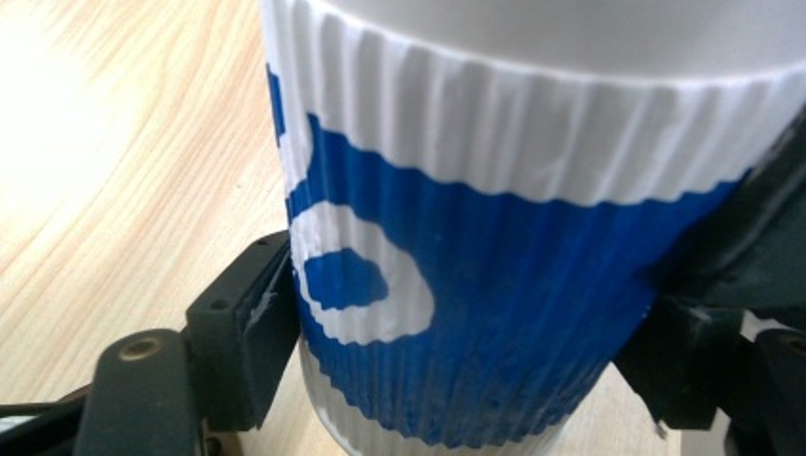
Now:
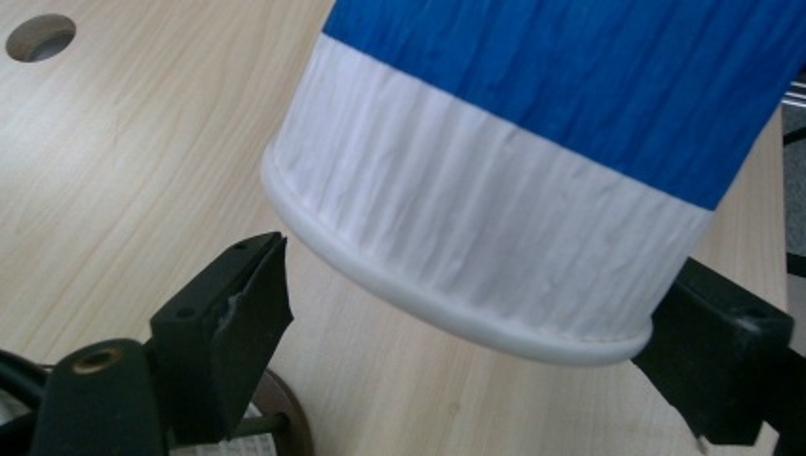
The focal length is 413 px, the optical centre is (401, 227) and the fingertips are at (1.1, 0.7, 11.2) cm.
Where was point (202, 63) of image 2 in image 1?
[140, 62]
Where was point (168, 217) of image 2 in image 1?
[97, 230]
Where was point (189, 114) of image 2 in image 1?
[125, 116]
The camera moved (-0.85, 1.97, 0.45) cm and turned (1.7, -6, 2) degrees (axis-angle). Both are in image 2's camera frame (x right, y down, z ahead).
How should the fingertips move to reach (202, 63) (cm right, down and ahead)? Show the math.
Match in image 1: (140, 62)
Lens distortion: small
Corrected for the turn = (140, 62) rotated by (-1.7, 6, -2) degrees = (194, 93)
Disparity in y = 93 - 63 = 30 px
Pixels from centre = 93 - 227 = -134 px
Depth = (focal length * move down - pixels from centre * move ahead) / disparity = (413 * 1.97 - (-134) * 0.45) / 30 = (813.61 - (-60.3)) / 30 = 873.91 / 30 = 29.1 cm
Right of the camera ~ -14.2 cm
Down from the camera ~ -11.7 cm
Offset = (right, down, depth) - fingertips = (-14.2, -11.7, 29.1) - (1.1, 0.7, 11.2) = (-15.3, -12.4, 17.9) cm
Would closing now pinch that exact spot? no
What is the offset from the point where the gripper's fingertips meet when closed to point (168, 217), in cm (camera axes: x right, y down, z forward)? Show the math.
Match in image 1: (97, 230)
Lens distortion: small
Corrected for the turn = (97, 230) rotated by (-1.7, 6, -2) degrees = (159, 251)
Disparity in y = 251 - 217 = 34 px
Pixels from centre = 251 - 227 = 24 px
Depth = (focal length * move down - pixels from centre * move ahead) / disparity = (413 * 1.97 - 24 * 0.45) / 34 = (813.61 - 10.8) / 34 = 802.81 / 34 = 23.6 cm
Right of the camera = (x - centre x) * depth / focal length = (168 - 401) * 23.6 / 413 = -13.3 cm
Down from the camera = (y - centre y) * depth / focal length = (217 - 227) * 23.6 / 413 = -0.6 cm
Offset = (right, down, depth) - fingertips = (-13.3, -0.6, 23.6) - (1.1, 0.7, 11.2) = (-14.4, -1.3, 12.4) cm
Would closing now pinch that exact spot? no
